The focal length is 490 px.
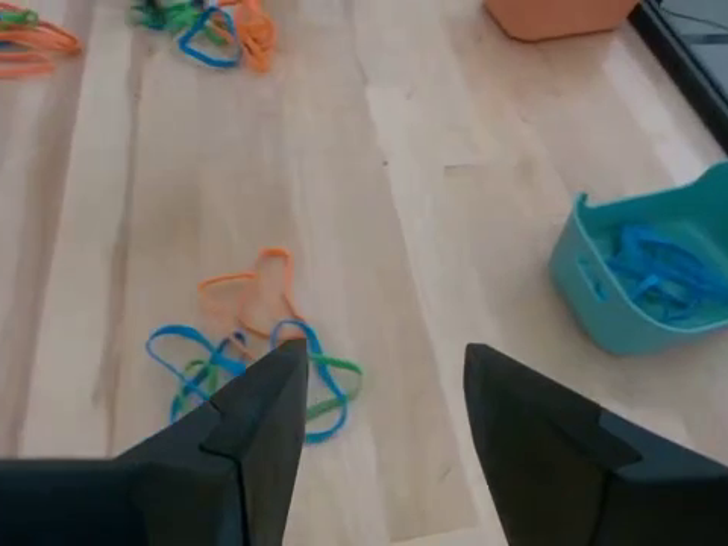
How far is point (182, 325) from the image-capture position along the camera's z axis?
0.962 feet

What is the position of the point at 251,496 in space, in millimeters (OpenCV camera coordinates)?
(-14, 28, 61)

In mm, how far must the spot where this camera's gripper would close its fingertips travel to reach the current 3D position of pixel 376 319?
203

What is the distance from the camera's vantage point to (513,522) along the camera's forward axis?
0.273ft

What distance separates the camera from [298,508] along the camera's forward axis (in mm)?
251

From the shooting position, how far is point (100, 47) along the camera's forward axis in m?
0.416

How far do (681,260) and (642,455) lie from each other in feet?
1.142

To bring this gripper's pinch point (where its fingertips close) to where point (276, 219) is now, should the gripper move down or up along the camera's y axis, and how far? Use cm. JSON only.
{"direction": "up", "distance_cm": 5.7}

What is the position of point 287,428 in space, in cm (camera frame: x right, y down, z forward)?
(-1.3, 2.6, 8.2)

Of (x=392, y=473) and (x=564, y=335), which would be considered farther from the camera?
(x=564, y=335)

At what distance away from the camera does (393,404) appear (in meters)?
0.285

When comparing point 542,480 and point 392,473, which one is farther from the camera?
point 392,473

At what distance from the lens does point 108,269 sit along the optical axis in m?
0.309

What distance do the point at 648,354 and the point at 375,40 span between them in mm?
352

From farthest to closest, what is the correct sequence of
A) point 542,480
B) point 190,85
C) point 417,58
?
point 417,58, point 190,85, point 542,480

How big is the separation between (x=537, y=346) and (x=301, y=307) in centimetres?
15.3

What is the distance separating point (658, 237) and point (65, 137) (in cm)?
44.2

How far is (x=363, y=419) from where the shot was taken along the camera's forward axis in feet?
0.916

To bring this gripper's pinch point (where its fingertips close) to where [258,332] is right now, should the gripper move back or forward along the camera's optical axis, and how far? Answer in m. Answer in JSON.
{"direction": "forward", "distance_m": 0.187}

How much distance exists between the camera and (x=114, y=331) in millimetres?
288

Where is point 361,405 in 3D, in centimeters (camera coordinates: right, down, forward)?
(-0.2, 7.7, 28.3)

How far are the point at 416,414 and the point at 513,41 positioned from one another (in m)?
0.384

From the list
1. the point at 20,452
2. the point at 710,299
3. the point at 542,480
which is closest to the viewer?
the point at 542,480

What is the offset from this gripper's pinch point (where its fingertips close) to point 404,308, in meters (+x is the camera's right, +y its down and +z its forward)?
(0.019, 0.004, 0.209)

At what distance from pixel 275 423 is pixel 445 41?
0.476 metres

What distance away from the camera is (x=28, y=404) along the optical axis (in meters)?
0.261

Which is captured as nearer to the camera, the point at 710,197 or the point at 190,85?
the point at 710,197
